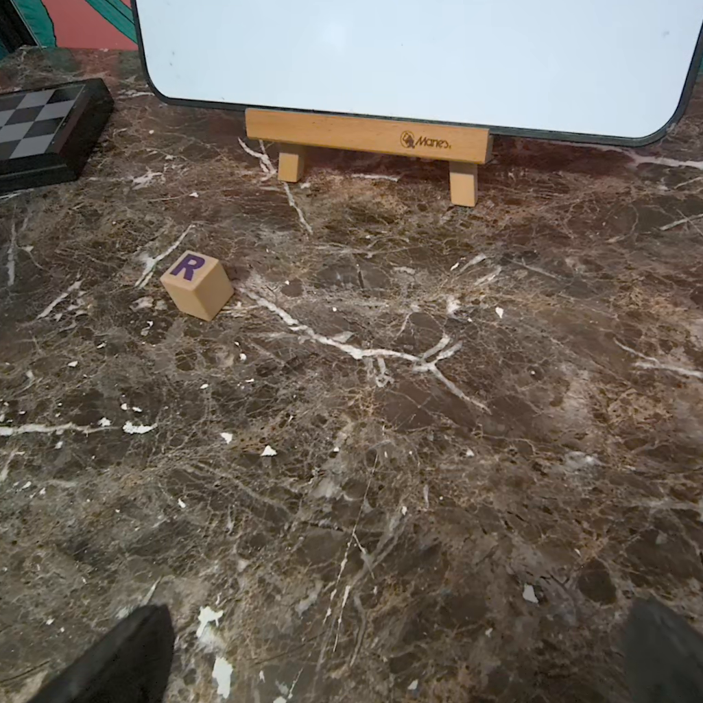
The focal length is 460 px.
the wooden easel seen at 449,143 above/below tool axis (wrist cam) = 7.3 cm up
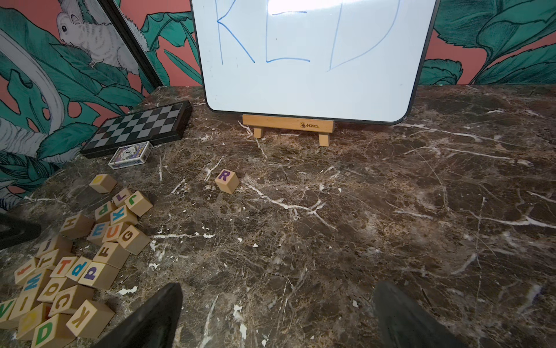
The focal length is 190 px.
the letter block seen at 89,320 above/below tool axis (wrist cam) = 17.5 cm down
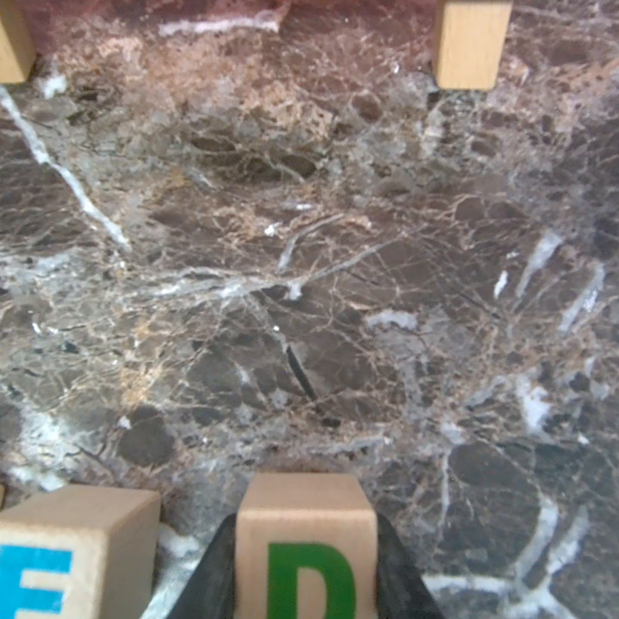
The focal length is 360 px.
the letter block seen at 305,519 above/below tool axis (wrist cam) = 1.9 cm up
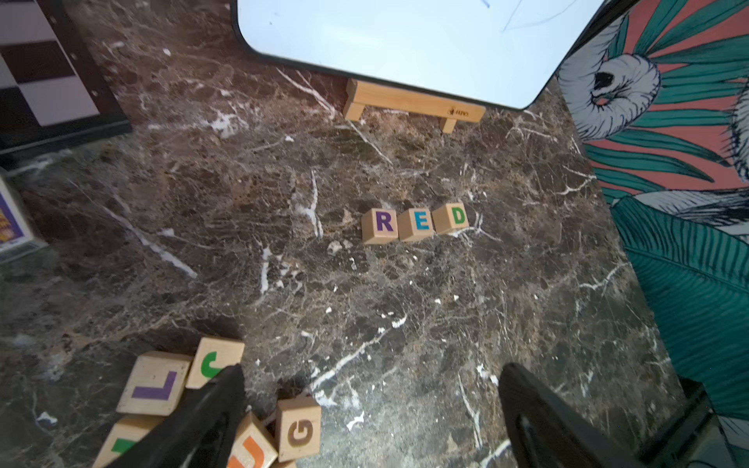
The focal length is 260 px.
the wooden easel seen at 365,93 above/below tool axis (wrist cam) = 8.0 cm up
